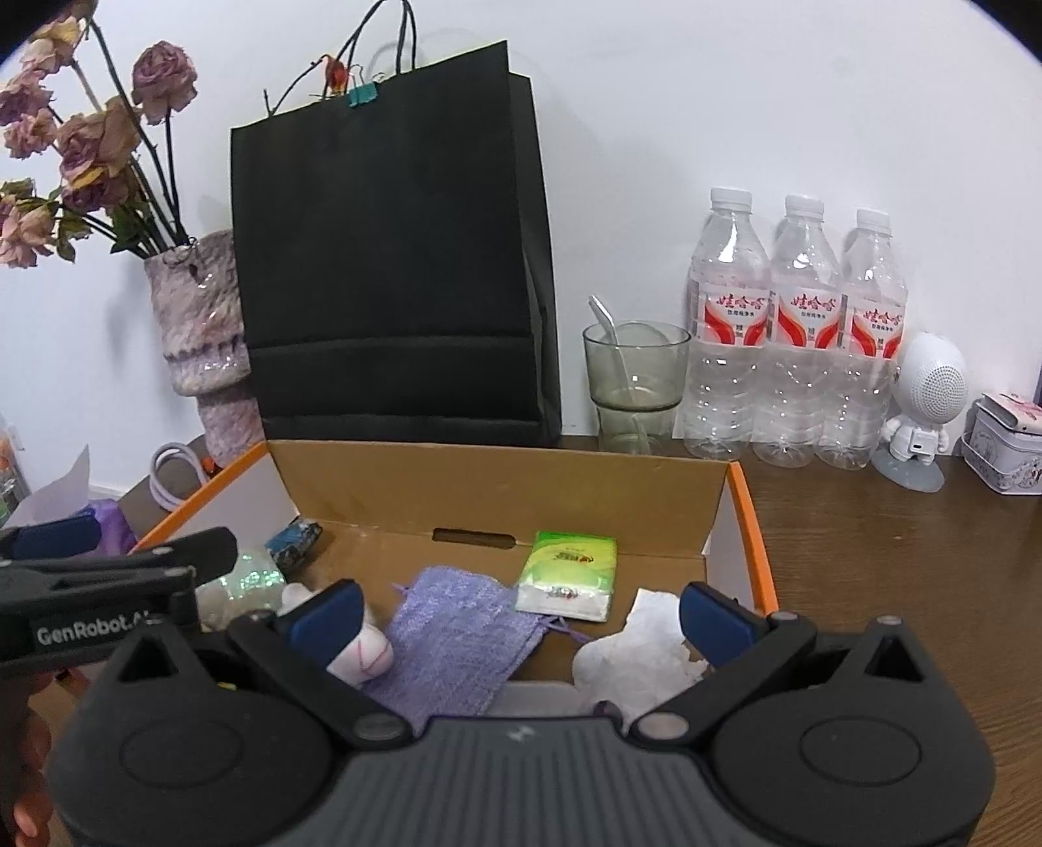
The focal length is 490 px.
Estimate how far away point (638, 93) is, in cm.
30.3
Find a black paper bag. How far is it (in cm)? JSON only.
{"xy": [392, 227], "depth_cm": 30.2}
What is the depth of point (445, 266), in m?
0.30
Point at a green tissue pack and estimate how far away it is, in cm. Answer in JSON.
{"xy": [566, 577], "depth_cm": 24.8}
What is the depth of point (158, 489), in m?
0.40
